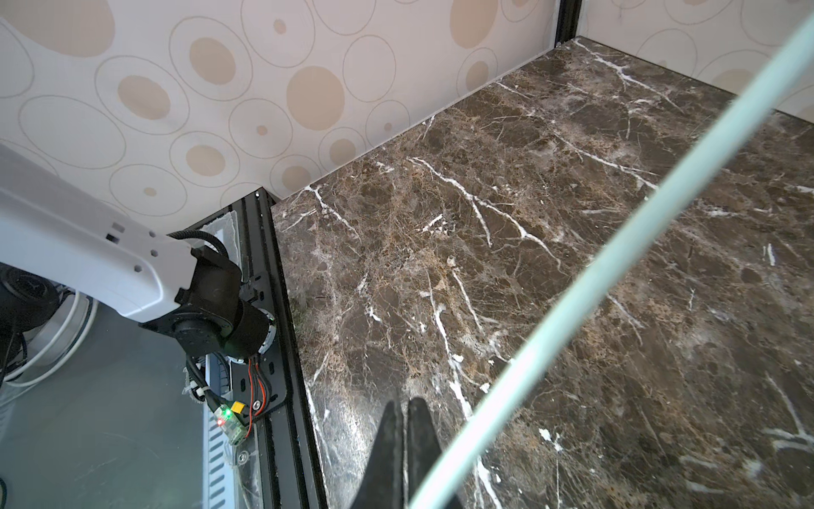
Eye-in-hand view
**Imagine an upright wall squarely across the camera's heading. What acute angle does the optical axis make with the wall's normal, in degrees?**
54

